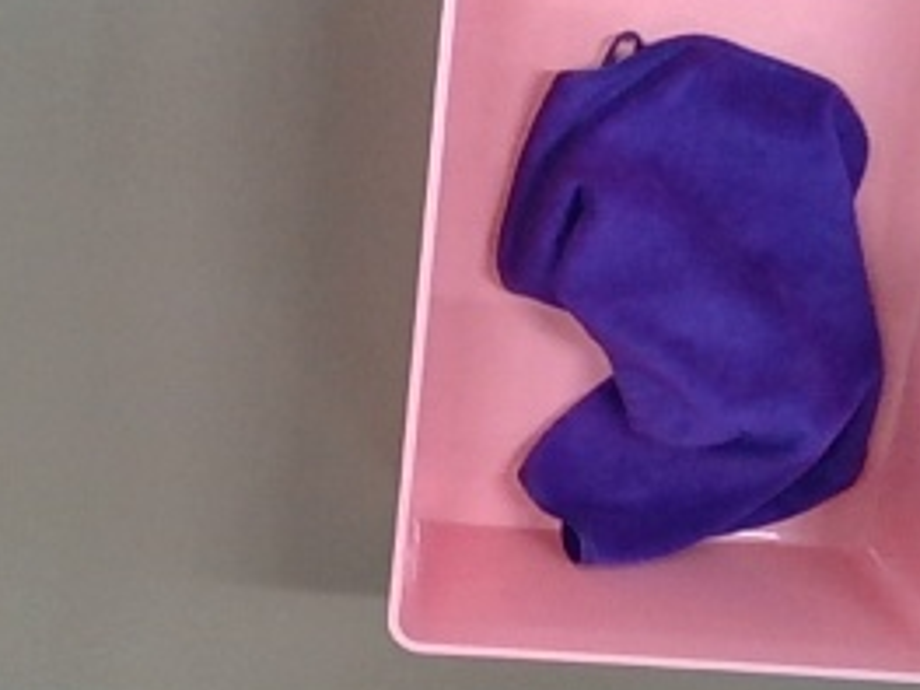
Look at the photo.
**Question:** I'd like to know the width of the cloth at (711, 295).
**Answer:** approx. 5.5 in

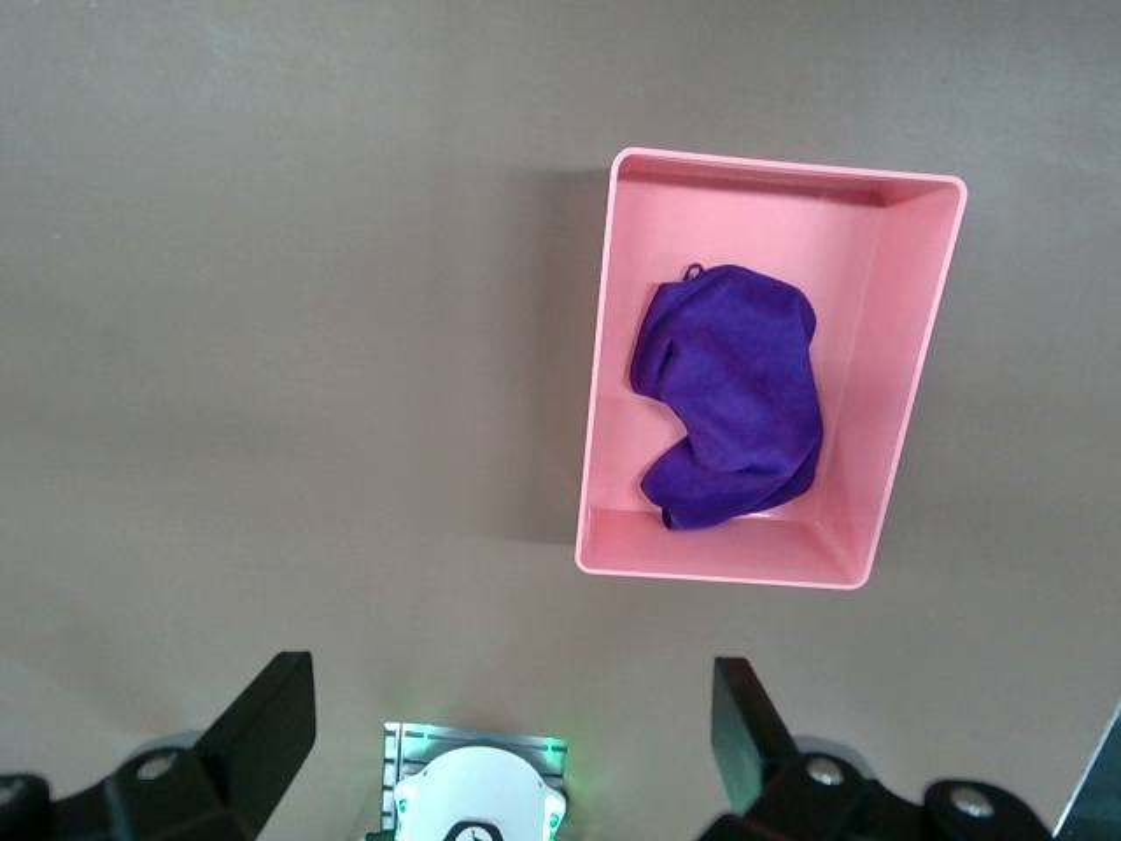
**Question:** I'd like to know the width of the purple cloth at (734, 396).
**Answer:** approx. 5.5 in

